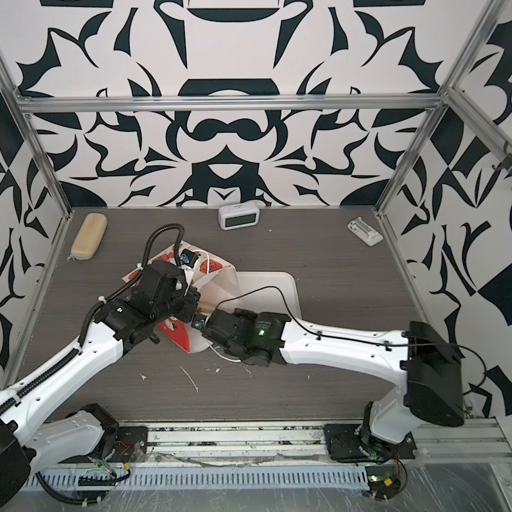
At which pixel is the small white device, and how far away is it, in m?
(360, 227), 1.162 m
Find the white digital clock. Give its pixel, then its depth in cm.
(236, 216), 113.0 cm
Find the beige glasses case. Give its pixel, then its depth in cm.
(87, 239), 110.3 cm
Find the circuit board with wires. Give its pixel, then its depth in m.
(385, 481), 0.710 m
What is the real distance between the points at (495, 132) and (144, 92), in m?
0.880
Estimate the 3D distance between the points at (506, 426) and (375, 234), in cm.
59.3
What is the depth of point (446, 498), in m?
0.689
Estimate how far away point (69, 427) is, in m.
0.571
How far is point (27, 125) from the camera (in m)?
0.990
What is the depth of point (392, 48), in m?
0.858
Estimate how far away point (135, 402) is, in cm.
82.3
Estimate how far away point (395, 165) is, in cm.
114.1
